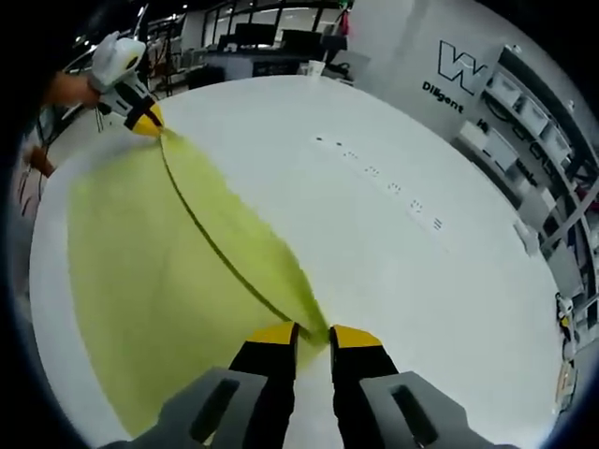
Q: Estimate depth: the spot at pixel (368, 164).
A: 292 mm
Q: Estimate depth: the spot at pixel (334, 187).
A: 238 mm
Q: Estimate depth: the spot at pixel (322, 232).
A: 194 mm
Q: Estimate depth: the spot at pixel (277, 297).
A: 137 mm
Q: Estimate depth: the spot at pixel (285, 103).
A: 385 mm
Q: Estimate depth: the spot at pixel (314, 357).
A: 126 mm
